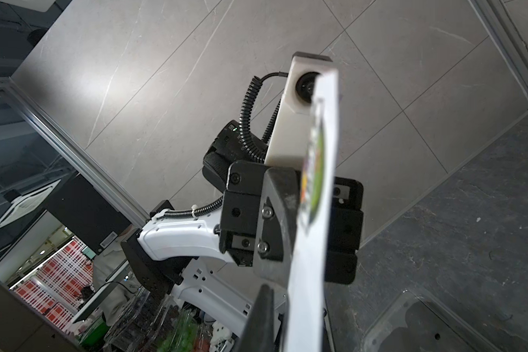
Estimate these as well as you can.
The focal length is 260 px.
Query: Tell me the up/down offset of the dark-fruit box at (431, 338) relative to the end effector's line of sight in the wrist image.
A. up by 29 centimetres
B. down by 29 centimetres
Result: B
Query: How far do I shift left or right to line up with the dark-fruit box at (431, 338)?
A. left by 20 centimetres
B. right by 20 centimetres
Result: B
Query: how far is the dark-fruit box at (431, 338) in front of gripper along the direction its pointing
A. 7 centimetres
B. 22 centimetres
C. 10 centimetres
D. 15 centimetres
Result: D
